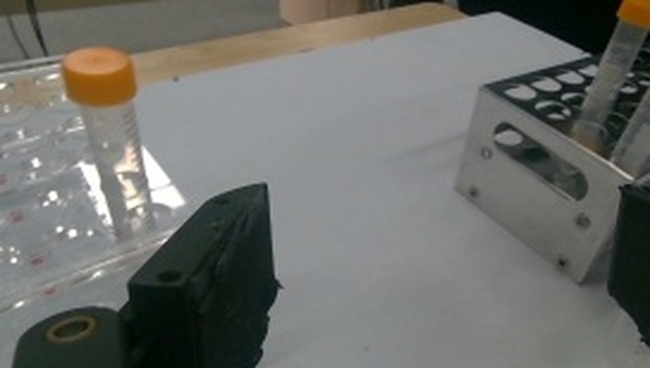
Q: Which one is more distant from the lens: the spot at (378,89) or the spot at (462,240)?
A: The spot at (378,89).
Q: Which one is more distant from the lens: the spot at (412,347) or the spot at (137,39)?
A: The spot at (137,39).
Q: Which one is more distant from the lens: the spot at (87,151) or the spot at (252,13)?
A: The spot at (252,13).
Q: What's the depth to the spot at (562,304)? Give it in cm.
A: Roughly 25.5 cm.
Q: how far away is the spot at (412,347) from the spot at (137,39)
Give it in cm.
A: Roughly 211.7 cm.
